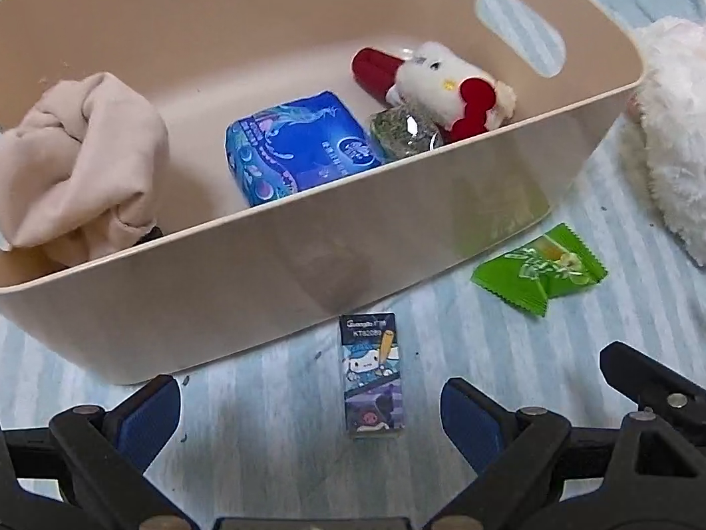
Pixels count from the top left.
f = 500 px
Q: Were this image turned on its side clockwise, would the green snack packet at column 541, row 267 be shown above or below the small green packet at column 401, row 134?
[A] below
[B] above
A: A
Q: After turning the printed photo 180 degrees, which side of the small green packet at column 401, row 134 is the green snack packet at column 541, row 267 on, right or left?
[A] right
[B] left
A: B
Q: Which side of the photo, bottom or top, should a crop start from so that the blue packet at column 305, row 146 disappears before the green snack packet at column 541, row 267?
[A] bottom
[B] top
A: B
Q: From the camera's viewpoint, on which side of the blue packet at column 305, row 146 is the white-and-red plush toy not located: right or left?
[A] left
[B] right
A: A
